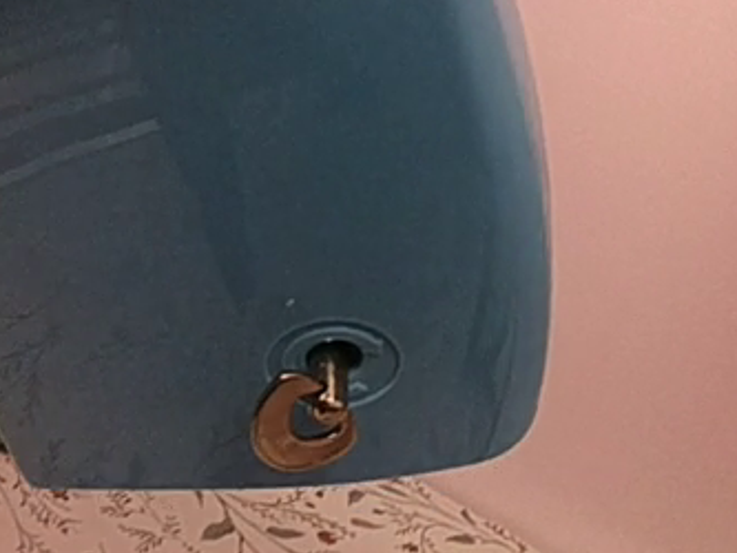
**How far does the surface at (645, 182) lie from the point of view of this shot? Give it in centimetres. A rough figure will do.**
~61 centimetres

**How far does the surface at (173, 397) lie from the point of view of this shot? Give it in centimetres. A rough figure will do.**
~11 centimetres

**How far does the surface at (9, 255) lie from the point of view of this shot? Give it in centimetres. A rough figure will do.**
~10 centimetres

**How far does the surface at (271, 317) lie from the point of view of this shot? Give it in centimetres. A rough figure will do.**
~10 centimetres

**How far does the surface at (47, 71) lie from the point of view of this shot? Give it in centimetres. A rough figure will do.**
~8 centimetres

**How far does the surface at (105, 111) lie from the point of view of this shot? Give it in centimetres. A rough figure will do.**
~8 centimetres

